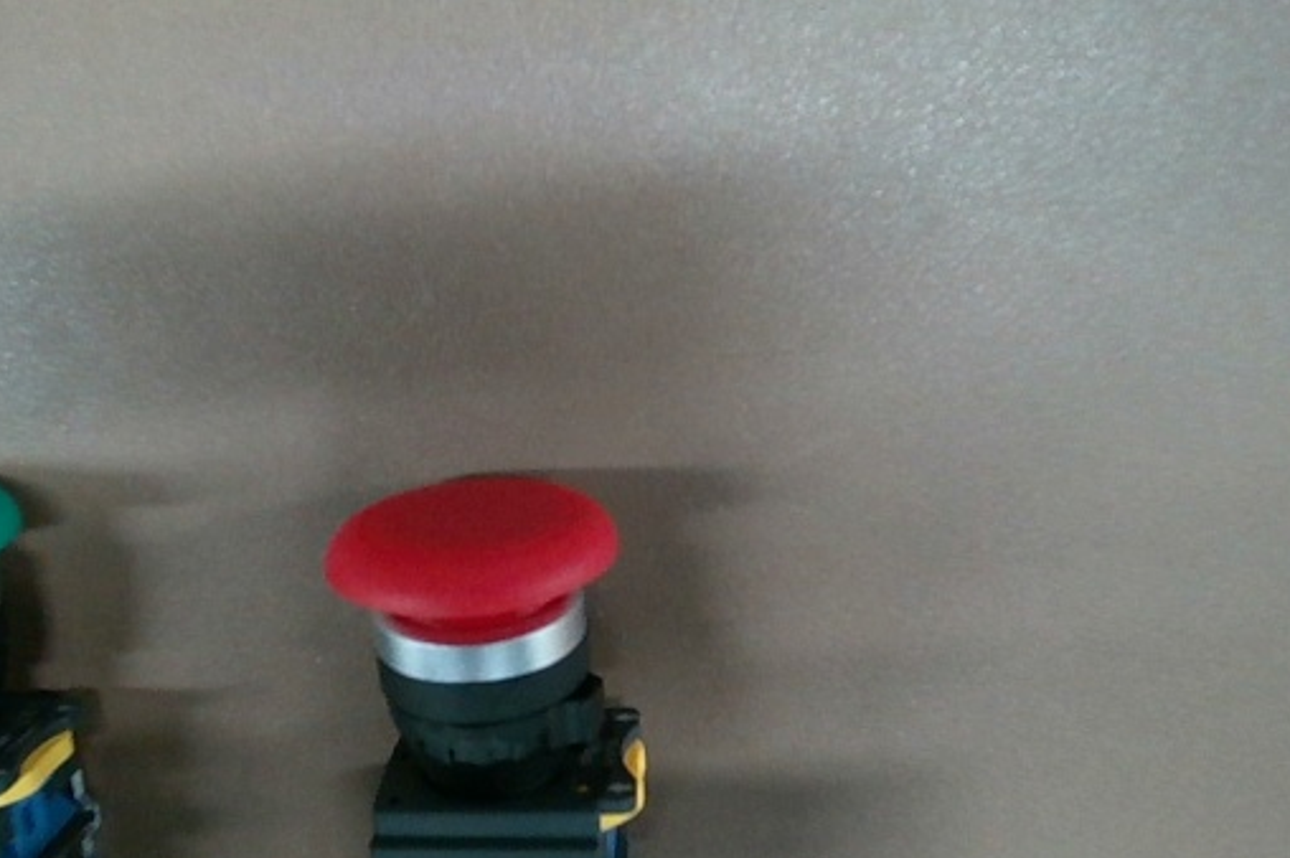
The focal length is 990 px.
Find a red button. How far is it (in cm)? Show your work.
Location: (471, 562)
Endpoints: (326, 561), (613, 561)
Size in pixels = 613 − 326 = 287 px
Physical size ≈ 3.8 cm
Distance from the camera = focal length × physical size / size in pixels = 990 × 3.8 / 287 = 13.1 cm
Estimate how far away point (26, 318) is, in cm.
15.1
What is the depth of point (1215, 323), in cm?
13.4
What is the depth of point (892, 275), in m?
0.136
